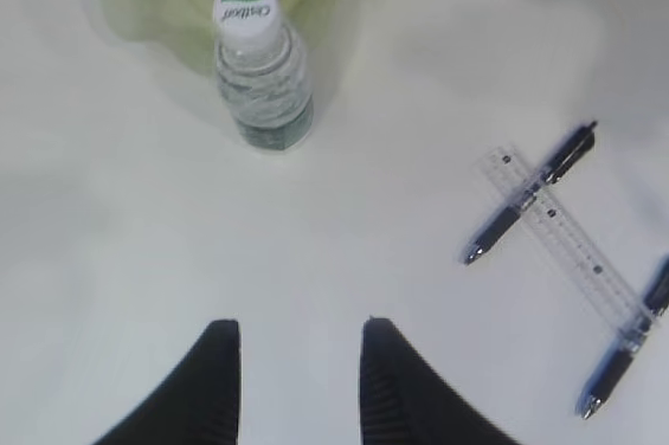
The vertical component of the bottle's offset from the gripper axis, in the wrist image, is 1.0in up.
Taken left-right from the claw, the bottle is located 0.8in to the left.
